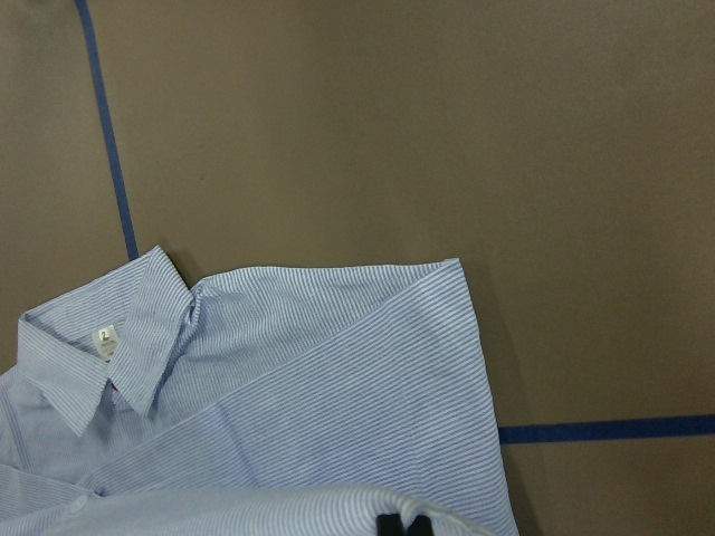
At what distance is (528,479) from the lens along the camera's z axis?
0.28m

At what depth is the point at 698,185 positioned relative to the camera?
0.24 metres

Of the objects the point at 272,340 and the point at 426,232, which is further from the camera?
the point at 272,340

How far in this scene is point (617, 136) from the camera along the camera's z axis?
251 millimetres

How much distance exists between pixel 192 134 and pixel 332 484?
0.24m

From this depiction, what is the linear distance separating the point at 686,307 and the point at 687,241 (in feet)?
0.10

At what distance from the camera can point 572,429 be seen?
0.27m

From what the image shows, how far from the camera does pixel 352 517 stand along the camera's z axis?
0.17 metres

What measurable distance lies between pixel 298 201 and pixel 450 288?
0.357 feet

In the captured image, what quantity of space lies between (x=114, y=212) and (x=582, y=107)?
0.32 meters

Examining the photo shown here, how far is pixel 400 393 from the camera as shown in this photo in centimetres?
29.8

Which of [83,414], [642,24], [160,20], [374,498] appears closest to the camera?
[374,498]

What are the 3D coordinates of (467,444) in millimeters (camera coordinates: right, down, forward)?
(60, 99, 285)

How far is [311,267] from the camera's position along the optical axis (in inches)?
12.60

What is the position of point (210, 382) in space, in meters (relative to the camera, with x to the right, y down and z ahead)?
(-0.102, 0.080, 0.355)

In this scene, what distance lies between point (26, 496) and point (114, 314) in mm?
201

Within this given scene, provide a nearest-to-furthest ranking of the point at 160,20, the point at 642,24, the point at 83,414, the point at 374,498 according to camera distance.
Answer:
the point at 374,498
the point at 642,24
the point at 160,20
the point at 83,414

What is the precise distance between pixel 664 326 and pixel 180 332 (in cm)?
29.3

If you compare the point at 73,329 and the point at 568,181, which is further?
the point at 73,329

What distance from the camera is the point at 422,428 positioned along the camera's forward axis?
295 mm

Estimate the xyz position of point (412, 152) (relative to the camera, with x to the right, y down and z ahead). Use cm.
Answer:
(3.0, -6.4, 29.0)

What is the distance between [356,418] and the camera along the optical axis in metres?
0.31

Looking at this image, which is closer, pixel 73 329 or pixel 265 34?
pixel 265 34
